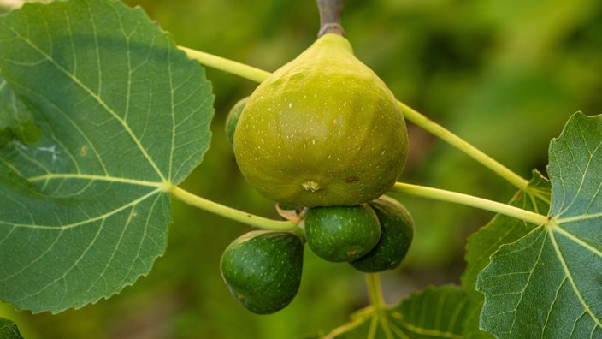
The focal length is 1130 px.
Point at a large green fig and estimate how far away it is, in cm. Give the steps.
Pixel: (321, 131)
Edge pixels: (238, 163), (395, 102)
Span in pixels = √((395 - 238)² + (163 - 102)²) = 168 px
Physical span ≈ 4.7 cm
Distance = focal length × physical span / span in pixels = 1130 × 4.7 / 168 = 31.6 cm
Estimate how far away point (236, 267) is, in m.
0.35
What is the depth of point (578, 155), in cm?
33.4
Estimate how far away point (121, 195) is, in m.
0.36
